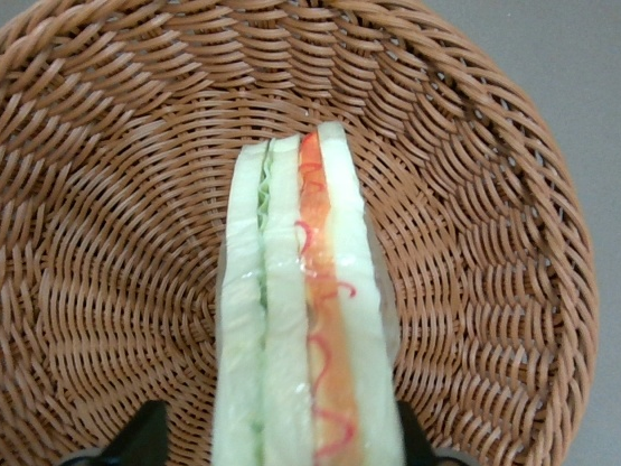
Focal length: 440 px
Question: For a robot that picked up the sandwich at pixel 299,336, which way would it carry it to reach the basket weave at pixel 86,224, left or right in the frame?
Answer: Left

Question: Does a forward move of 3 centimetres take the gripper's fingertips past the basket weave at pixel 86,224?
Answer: No

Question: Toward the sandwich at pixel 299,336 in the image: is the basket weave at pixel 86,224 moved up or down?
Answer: Down

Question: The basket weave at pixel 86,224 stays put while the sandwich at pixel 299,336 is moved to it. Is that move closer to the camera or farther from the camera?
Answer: Farther

